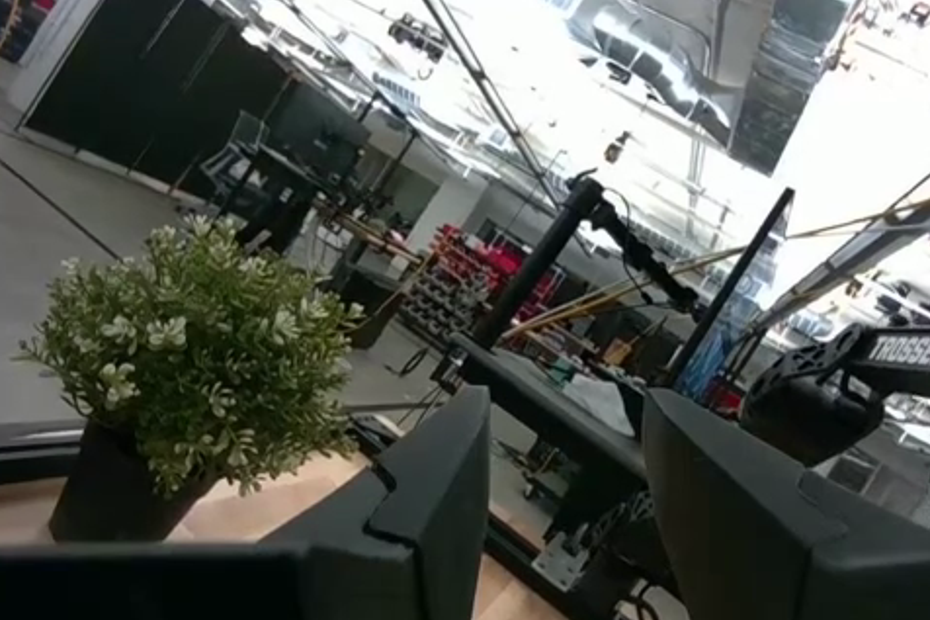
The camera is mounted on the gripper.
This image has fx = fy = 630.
How far am I from the plant, measured at the fingertips? Tell me briefly. That's about 30.4 cm.
